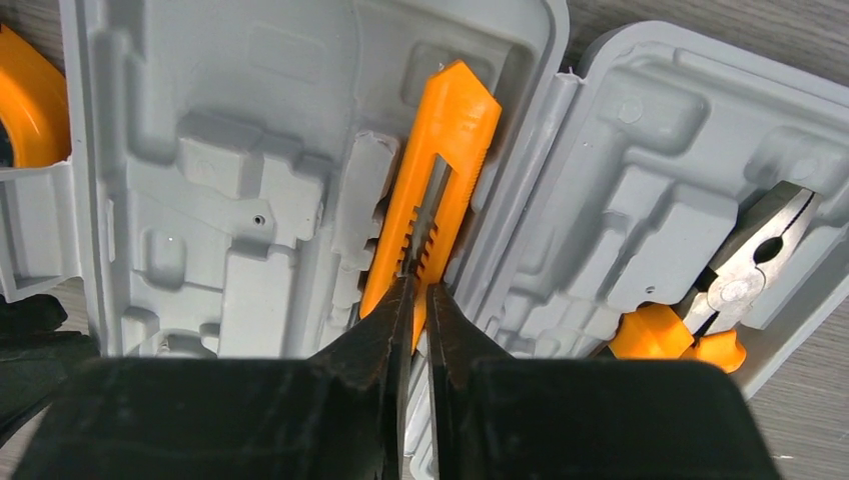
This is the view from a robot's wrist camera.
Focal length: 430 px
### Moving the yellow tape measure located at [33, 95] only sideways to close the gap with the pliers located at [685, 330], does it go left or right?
Right

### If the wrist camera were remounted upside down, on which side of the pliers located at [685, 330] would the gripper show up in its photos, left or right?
Right

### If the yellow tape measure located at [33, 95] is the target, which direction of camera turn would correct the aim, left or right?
Left

